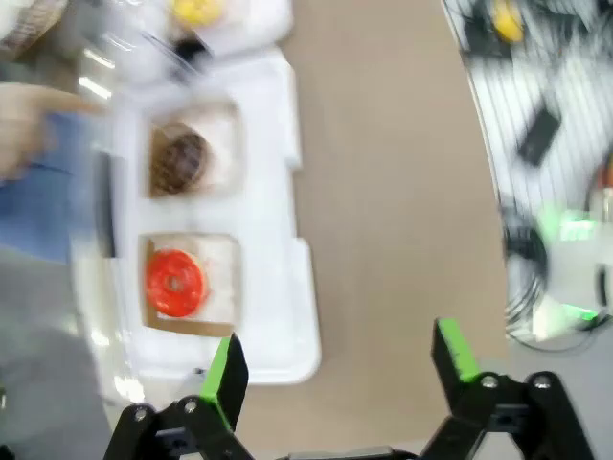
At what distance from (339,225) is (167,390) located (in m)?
0.344

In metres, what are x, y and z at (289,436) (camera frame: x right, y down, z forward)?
(-0.023, 0.290, 0.441)

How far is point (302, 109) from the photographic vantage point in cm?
44.5

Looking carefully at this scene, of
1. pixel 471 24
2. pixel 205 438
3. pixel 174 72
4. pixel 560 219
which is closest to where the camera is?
pixel 205 438

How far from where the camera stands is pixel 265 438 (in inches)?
17.59

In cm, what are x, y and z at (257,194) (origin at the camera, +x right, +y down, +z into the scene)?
(-6.3, -5.3, 44.6)

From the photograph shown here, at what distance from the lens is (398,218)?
16.51 inches

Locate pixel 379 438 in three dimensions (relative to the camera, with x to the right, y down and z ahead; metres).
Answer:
(0.104, 0.285, 0.420)

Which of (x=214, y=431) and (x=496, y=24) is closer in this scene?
(x=214, y=431)

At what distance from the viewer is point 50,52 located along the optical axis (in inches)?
21.45

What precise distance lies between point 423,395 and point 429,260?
0.183 m

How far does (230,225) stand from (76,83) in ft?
1.480

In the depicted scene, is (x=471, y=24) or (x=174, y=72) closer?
(x=174, y=72)

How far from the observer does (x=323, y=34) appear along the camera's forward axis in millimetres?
445

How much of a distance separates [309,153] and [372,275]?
174 mm

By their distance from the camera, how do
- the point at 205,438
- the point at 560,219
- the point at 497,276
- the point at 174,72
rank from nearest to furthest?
the point at 205,438, the point at 497,276, the point at 174,72, the point at 560,219

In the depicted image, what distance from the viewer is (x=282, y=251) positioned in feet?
1.431

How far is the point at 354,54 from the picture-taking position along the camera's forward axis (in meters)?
0.435

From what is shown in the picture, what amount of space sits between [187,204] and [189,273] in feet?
0.323

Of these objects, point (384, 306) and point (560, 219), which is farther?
point (560, 219)

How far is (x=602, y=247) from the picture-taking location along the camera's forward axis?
1.131 ft

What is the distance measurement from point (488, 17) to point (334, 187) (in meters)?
0.485

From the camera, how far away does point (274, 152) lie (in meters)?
0.442
